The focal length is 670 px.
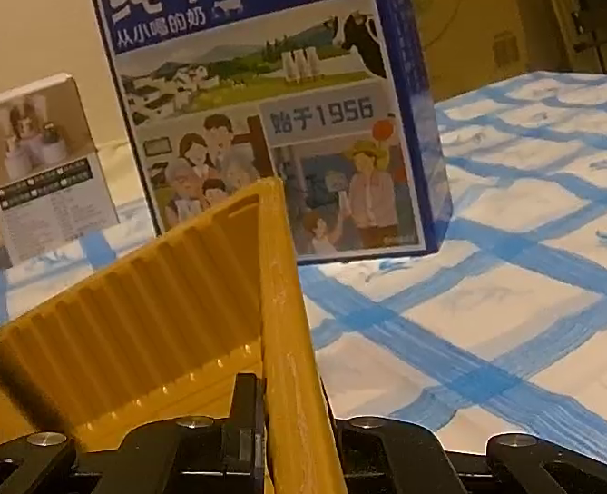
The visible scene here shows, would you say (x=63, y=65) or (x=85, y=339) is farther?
(x=63, y=65)

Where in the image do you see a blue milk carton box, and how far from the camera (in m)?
(269, 64), 0.461 m

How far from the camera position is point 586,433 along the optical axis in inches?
9.75

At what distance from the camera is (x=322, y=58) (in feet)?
1.464

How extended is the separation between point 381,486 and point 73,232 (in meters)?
0.690

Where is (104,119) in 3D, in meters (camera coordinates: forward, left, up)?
(1.284, 0.391, 0.251)

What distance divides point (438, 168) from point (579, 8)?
3.993 ft

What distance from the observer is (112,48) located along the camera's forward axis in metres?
0.497

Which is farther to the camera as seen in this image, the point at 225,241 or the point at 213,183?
the point at 213,183

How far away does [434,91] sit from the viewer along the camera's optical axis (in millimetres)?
968

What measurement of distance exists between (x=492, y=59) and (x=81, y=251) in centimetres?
68.9

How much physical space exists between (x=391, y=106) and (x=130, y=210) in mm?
438

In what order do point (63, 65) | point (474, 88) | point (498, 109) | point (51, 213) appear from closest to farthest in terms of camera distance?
point (51, 213), point (498, 109), point (474, 88), point (63, 65)

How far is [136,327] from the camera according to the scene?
0.996ft

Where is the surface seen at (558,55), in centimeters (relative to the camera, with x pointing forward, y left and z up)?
(147.6, -60.3, 44.4)

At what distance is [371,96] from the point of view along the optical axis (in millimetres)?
446

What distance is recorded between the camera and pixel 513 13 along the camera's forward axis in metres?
1.007

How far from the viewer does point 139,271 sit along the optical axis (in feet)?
0.982
